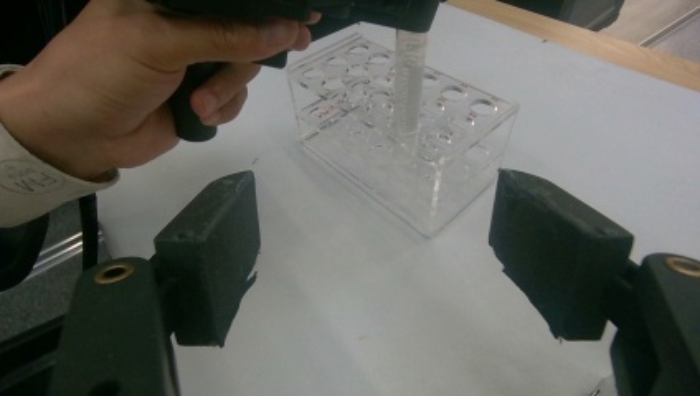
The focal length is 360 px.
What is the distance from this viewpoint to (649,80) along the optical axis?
0.356m

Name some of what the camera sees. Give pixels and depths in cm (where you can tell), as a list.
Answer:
- clear plastic rack (403, 137)
- tube (408, 75): 19.6 cm

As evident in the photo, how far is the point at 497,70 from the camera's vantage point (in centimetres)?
38.9

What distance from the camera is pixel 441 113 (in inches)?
9.22

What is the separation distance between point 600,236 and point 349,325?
0.562 feet

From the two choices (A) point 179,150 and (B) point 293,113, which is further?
(B) point 293,113

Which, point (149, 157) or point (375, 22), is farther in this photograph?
point (149, 157)

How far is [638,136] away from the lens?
1.007 feet

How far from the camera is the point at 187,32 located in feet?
0.454

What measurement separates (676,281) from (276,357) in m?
0.195

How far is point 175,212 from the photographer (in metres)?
0.288

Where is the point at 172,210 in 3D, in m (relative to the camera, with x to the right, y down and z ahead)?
(-0.143, 0.010, 0.289)

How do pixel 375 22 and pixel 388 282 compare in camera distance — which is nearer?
pixel 375 22

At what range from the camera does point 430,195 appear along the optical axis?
24.2 centimetres

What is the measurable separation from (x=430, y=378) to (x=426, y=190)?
113 mm

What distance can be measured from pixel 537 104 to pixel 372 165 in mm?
189

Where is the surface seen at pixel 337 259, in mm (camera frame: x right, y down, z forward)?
(-8, 43, 249)

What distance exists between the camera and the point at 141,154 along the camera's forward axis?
19.2cm
